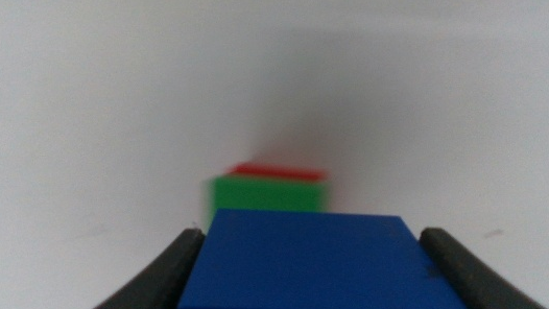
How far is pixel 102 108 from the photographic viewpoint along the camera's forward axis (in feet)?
0.983

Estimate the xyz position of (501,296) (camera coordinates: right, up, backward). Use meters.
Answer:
(0.040, -0.025, -0.085)

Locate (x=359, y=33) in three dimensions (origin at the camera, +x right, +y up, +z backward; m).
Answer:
(0.054, 0.076, -0.297)

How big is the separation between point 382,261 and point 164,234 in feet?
0.703

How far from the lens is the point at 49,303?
0.295 meters

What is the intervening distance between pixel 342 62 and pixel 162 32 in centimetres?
11.7

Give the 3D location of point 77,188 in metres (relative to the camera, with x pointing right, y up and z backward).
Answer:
(-0.123, -0.021, -0.297)

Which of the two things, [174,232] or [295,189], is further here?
[174,232]

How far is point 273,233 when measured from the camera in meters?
0.117

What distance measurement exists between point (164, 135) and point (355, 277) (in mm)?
224

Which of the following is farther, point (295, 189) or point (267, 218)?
point (295, 189)

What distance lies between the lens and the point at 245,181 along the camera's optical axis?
7.98 inches

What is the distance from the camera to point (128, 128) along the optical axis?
29.9cm

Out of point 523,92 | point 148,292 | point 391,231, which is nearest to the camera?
point 148,292

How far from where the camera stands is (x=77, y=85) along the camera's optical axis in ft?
0.987

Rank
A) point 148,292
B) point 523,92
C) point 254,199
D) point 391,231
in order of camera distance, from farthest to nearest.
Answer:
point 523,92 → point 254,199 → point 391,231 → point 148,292

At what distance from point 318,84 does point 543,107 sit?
13.8cm

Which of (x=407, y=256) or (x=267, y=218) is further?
(x=267, y=218)

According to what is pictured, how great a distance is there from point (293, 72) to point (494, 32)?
0.416ft

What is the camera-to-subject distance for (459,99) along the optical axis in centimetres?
29.2

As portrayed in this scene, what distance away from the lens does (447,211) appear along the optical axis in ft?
0.948

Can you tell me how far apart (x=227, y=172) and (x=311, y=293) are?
8.37 inches

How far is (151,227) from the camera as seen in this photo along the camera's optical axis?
29.4 centimetres
